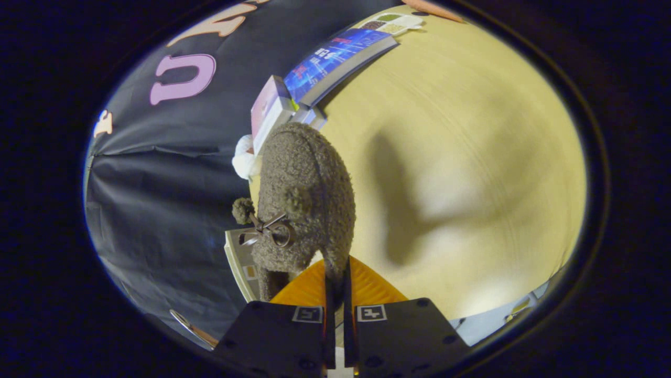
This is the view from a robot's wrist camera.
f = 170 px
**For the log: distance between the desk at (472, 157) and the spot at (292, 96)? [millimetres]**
~354 mm

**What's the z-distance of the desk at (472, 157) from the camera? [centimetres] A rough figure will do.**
Its depth is about 17 cm.

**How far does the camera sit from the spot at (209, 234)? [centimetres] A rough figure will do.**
Roughly 60 cm.

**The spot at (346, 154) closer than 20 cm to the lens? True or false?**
False

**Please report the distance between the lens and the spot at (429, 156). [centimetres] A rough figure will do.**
Somewhere near 21 cm.

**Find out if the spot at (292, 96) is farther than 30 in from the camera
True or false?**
False

